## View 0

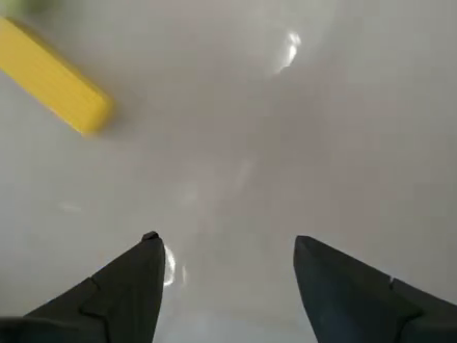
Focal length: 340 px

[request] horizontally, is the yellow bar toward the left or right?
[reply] left
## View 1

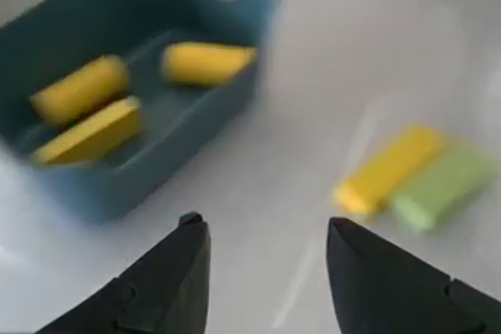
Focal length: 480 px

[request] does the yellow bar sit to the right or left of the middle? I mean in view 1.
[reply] right
